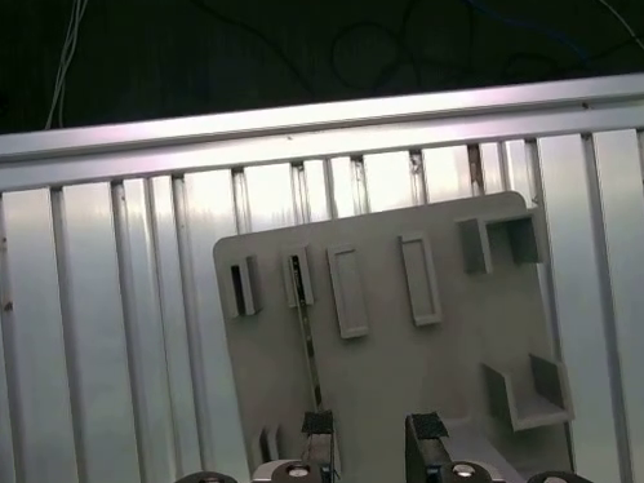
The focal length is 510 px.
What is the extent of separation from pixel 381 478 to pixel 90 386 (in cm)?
19.9

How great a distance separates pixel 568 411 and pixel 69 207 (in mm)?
338

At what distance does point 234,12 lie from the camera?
1.188 metres

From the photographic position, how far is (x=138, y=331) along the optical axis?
33.9 cm

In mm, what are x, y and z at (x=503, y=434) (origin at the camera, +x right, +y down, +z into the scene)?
(120, 127, 330)

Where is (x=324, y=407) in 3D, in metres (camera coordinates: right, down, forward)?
(0.002, 0.107, 0.329)

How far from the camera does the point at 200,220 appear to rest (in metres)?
0.342

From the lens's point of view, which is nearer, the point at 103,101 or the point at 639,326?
the point at 639,326

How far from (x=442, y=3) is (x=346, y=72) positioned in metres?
0.285

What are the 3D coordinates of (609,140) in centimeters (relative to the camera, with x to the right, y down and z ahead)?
(19.9, -7.0, 34.2)

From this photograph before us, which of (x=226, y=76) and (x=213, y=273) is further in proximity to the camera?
(x=226, y=76)

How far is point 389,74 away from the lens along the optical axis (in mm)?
1183

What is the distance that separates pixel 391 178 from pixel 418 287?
75 millimetres

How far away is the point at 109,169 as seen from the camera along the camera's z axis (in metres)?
0.341

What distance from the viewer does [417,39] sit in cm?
118.6

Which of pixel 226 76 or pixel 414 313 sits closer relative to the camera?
pixel 414 313

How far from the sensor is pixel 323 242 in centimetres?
33.2

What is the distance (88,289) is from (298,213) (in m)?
0.147

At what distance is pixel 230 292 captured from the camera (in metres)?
0.313

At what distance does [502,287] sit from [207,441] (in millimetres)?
219

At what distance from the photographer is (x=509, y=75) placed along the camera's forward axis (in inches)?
46.67
